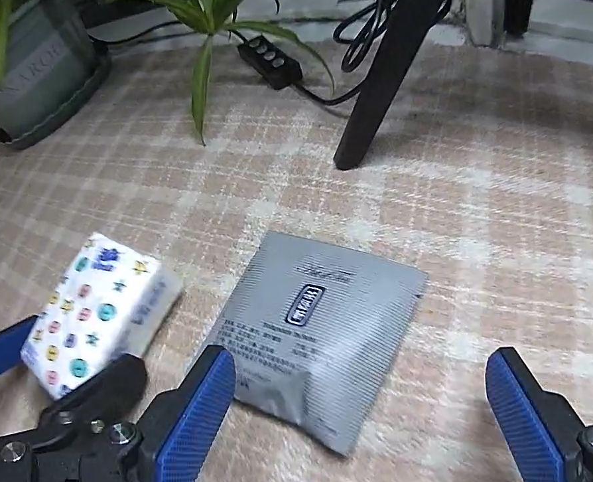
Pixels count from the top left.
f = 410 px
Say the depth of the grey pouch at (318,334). 14 centimetres.
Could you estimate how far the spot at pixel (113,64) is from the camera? 36 centimetres.
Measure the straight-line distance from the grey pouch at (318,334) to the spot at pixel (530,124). 15 centimetres.
